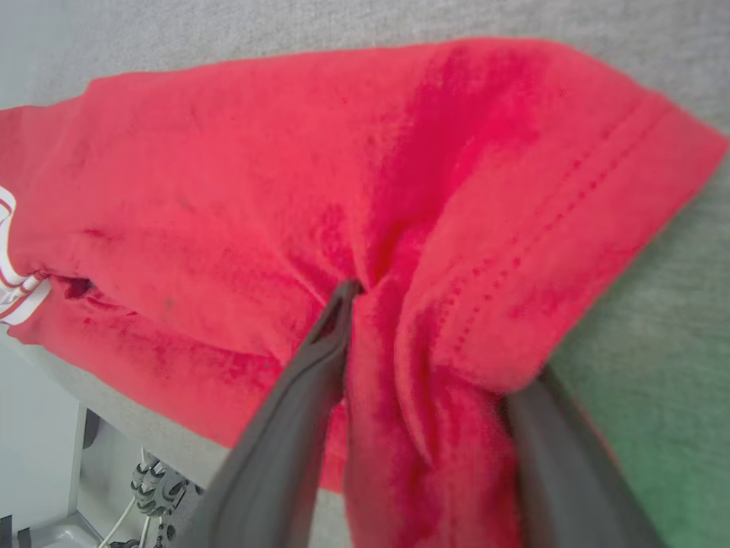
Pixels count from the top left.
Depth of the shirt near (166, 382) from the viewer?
about 7.0 inches
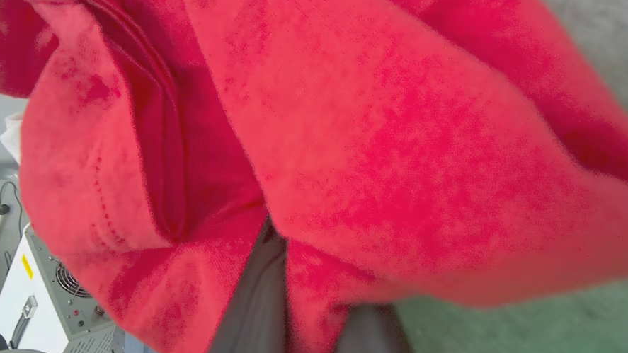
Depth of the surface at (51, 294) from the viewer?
about 35.2 inches
